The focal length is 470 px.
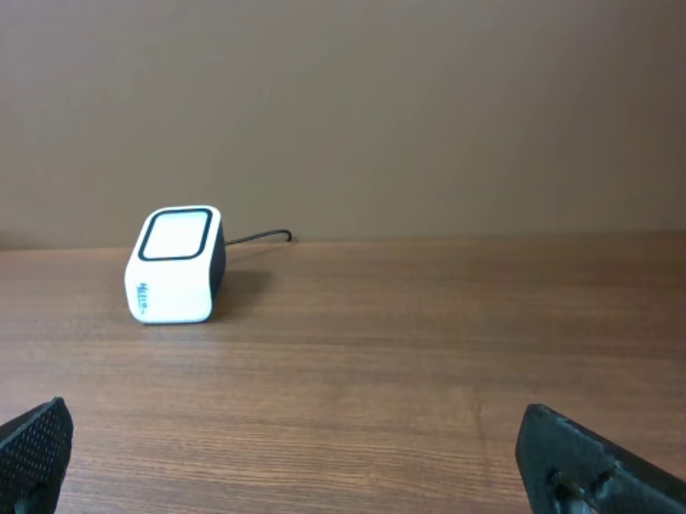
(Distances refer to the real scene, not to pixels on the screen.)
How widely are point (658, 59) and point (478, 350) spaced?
38.6cm

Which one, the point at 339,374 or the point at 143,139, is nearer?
the point at 339,374

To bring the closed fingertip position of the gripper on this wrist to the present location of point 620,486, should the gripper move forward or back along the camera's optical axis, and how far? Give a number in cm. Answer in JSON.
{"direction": "back", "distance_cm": 2.4}

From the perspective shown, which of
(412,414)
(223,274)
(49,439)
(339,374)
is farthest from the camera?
(223,274)

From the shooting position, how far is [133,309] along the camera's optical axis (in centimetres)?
45.9

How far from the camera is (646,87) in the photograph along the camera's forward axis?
0.545 metres

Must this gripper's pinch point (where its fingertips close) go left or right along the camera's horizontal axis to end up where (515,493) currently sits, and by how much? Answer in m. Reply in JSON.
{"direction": "right", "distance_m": 0.113}

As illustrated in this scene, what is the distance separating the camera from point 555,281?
0.516 m

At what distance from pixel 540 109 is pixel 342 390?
404 millimetres

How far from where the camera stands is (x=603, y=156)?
58.0 cm

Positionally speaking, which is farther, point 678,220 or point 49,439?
point 678,220

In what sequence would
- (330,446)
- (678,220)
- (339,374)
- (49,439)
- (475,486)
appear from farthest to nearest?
(678,220)
(339,374)
(330,446)
(475,486)
(49,439)

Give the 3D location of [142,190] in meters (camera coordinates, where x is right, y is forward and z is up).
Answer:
(-0.283, 0.626, 0.094)

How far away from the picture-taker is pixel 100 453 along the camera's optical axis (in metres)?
0.320

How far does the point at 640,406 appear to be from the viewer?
1.161 ft

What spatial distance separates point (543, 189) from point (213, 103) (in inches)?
16.75

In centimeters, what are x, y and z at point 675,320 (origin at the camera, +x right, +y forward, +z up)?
(29.6, 44.6, -5.7)

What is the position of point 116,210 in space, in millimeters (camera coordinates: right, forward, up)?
(-329, 641, 68)

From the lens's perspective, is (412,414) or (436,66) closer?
(412,414)

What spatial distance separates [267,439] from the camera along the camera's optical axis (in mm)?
331

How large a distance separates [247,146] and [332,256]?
0.589 feet

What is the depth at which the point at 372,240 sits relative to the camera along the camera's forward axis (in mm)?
634

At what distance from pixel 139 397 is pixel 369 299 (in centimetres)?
24.5

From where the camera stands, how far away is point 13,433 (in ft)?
0.234

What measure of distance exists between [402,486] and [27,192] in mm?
651

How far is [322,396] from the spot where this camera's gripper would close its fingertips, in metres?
0.285

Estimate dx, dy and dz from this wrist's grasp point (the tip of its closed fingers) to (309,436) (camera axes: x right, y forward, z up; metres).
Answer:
(-0.015, 0.239, -0.095)
